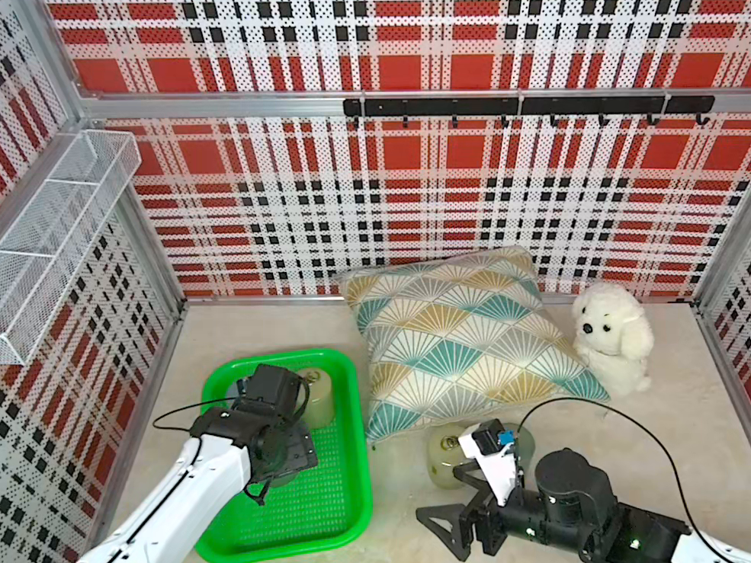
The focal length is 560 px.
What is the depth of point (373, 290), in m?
1.067
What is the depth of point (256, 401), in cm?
67.0
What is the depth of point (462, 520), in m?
0.619
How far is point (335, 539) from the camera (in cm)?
80.2
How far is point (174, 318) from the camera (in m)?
1.257
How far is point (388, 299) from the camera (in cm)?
102.5
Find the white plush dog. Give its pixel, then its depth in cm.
(613, 331), 93.7 cm
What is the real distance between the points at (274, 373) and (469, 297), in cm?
43.9
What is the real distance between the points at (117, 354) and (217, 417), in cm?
57.4
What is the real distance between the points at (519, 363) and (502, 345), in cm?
4.2
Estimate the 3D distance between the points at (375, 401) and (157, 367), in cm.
55.1
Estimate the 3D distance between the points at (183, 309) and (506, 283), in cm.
72.8
